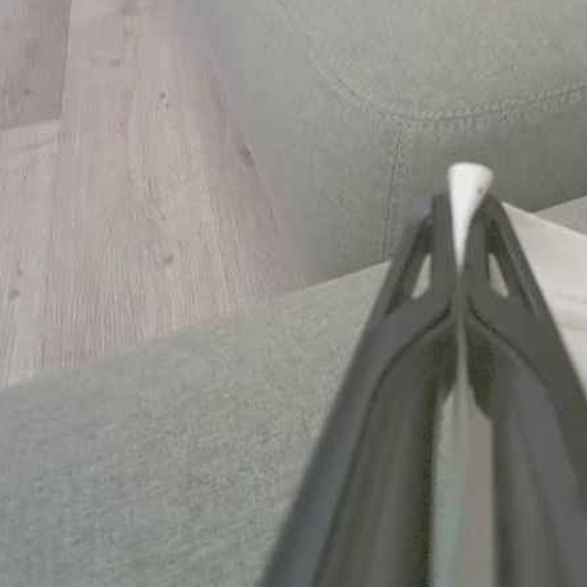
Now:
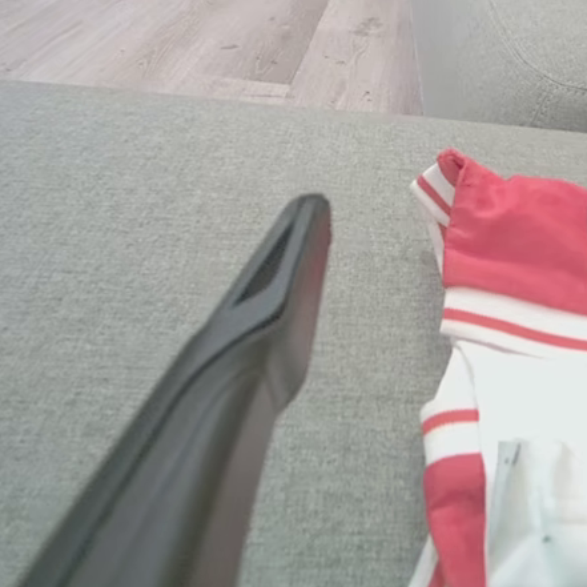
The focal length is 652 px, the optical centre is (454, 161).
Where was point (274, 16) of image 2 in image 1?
[11, 23]
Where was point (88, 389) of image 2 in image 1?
out of view
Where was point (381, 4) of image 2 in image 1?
out of view
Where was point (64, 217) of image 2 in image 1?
out of view
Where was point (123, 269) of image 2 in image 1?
out of view
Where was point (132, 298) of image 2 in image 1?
out of view
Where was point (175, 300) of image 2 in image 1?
out of view
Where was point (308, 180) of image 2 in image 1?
out of view
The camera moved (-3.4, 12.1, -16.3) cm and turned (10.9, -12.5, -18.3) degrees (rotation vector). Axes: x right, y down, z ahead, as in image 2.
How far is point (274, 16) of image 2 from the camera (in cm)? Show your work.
In image 1: (11, 23)
Lens distortion: too large to triangulate
Depth ≈ 149.2 cm
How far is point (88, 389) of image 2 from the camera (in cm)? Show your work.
In image 1: out of view, so can't triangulate
Depth ≈ 17.6 cm
